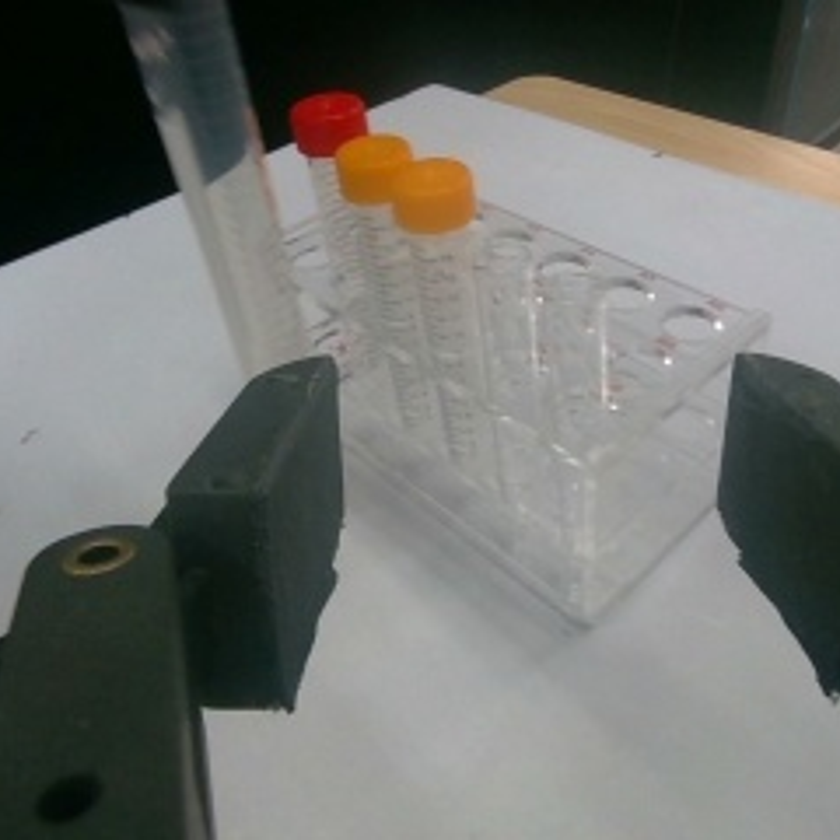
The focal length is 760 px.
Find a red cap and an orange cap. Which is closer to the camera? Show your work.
Red cap: at (327, 113), depth ~ 20.9 cm
Orange cap: at (435, 204), depth ~ 18.3 cm
Compare the depths: 18.3 < 20.9
Closer to the camera: orange cap
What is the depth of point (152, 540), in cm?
7.2
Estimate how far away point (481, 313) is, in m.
0.21
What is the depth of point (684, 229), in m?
0.39
